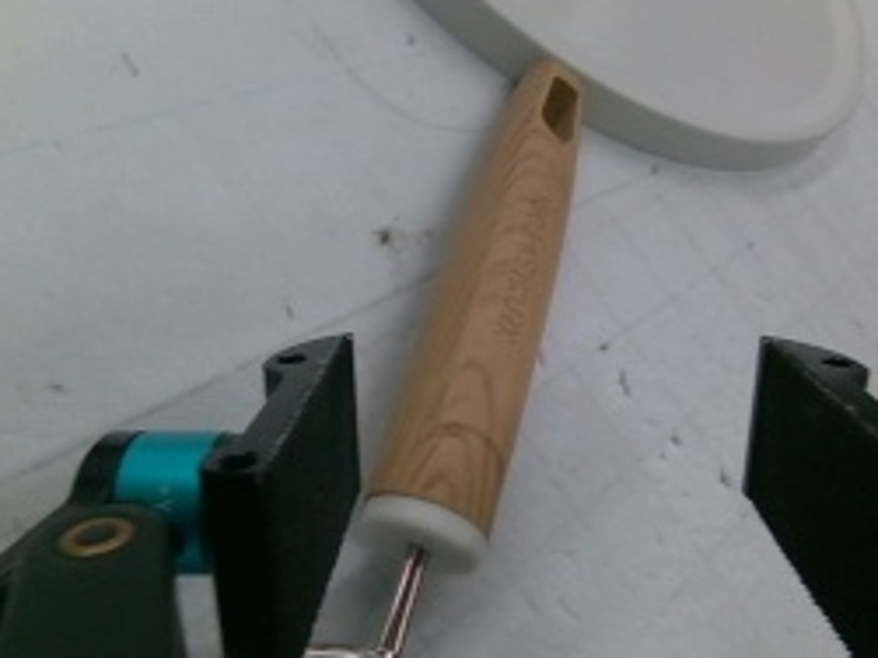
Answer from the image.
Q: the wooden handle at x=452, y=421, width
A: 21 mm
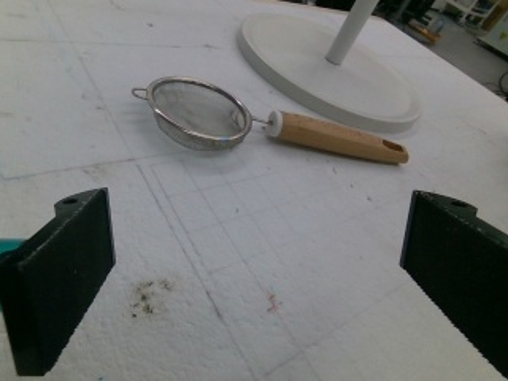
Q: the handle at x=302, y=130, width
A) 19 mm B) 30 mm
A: A
